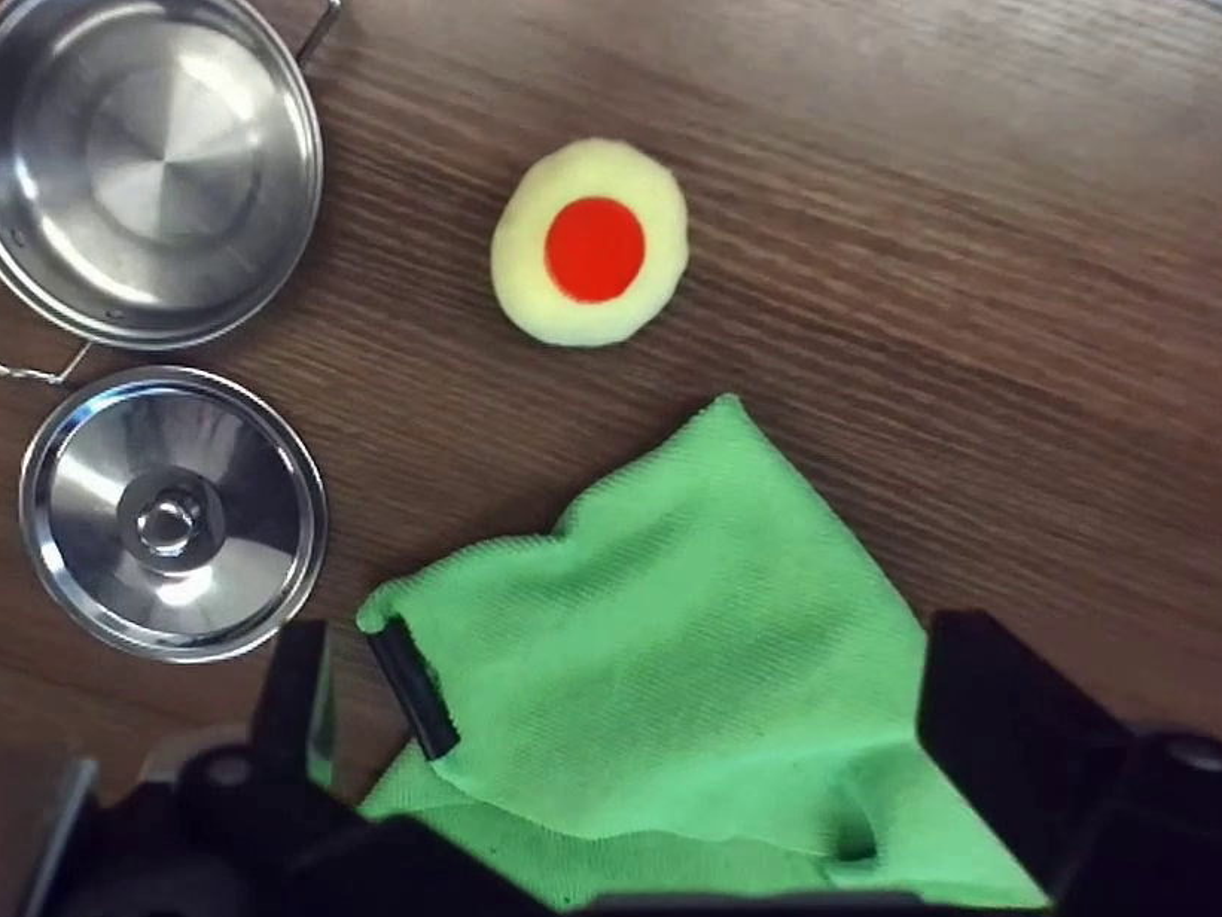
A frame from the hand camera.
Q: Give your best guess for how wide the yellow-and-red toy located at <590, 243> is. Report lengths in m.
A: 0.050
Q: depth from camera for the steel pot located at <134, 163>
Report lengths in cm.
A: 31.0
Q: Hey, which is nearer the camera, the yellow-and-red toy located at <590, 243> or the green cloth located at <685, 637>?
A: yellow-and-red toy
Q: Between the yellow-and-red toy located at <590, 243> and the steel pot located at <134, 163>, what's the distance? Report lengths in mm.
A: 132
